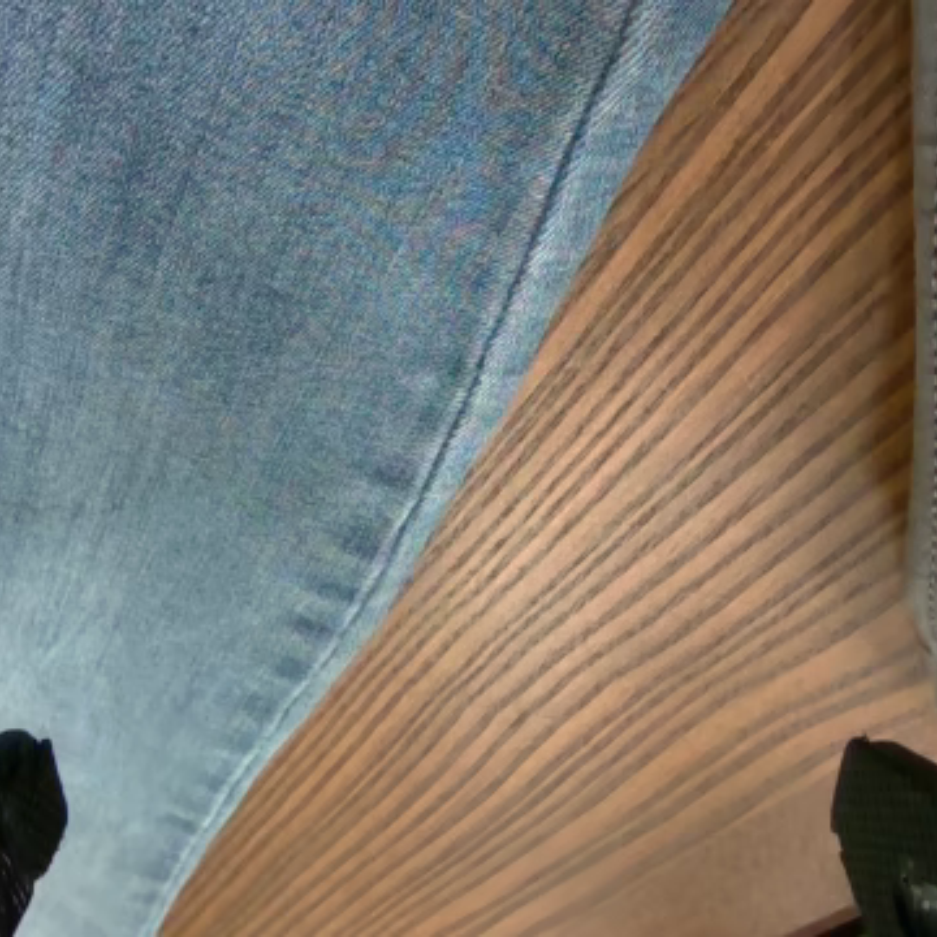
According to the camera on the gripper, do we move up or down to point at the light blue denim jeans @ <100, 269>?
Up

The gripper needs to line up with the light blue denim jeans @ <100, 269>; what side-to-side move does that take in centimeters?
5.9 cm to the left

